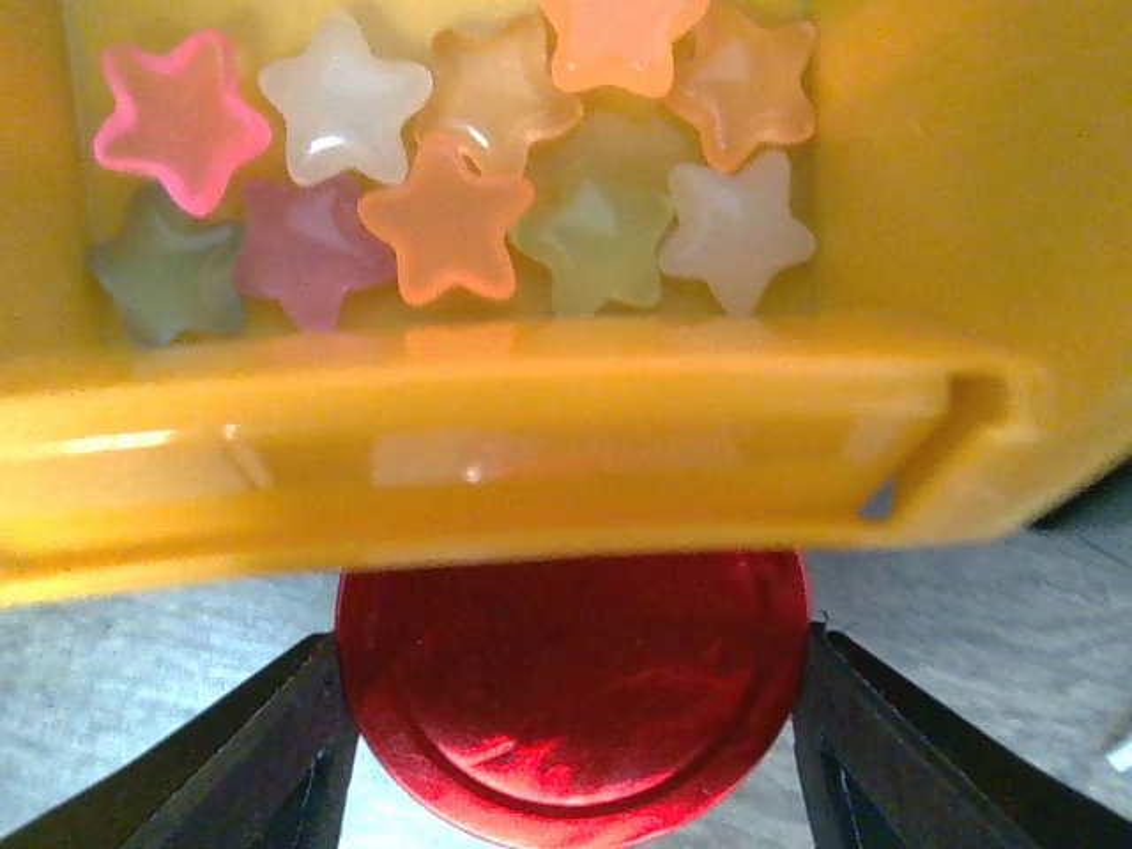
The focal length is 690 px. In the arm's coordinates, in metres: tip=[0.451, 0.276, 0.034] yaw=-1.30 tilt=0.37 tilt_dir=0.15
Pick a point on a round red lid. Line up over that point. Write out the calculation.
Round red lid: at (568, 681)
Spot straight below the gripper: (573, 673)
Offset right in the image ≈ -0.001 m
Offset up in the image ≈ -0.001 m
Image right, in the arm's axes = (cos(yaw), sin(yaw)) = (cos(-1.30), sin(-1.30)) = (0.267, -0.964)
Image up, in the arm's axes = (-sin(yaw), cos(yaw)) = (0.964, 0.267)
Move = offset right × image right + offset up × image up = -0.001 × (0.267, -0.964) + (-0.001) × (0.964, 0.267) = (-0.001, 0.001) m
Target = tip + move = (0.451, 0.276) + (-0.001, 0.001) = (0.450, 0.277) m
Distance to move = √((-0.001)² + 0.001²) = 0.001 m
Already lined up (within 0.02 m)? 0.001 < 0.02, so yes
